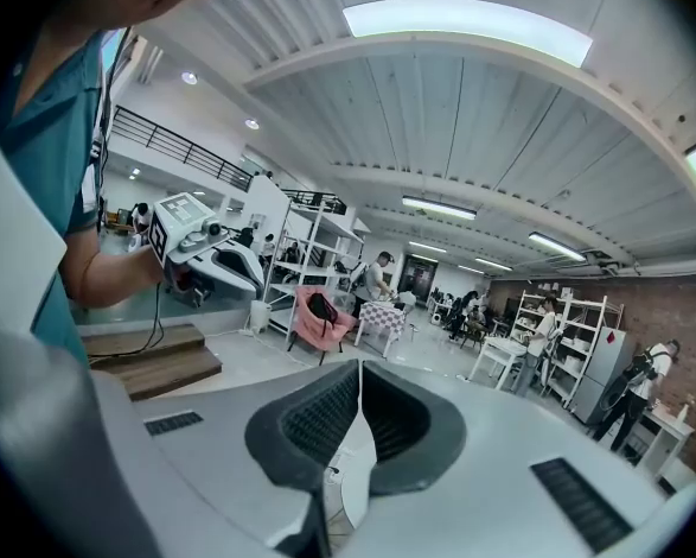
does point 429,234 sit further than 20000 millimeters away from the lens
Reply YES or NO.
NO
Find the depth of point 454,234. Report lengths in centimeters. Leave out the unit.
621.6
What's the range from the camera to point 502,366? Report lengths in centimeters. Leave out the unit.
377.3
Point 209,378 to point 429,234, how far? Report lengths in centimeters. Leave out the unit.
829.8
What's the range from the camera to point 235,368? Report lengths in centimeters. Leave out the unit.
218.5
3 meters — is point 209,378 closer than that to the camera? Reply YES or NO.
YES
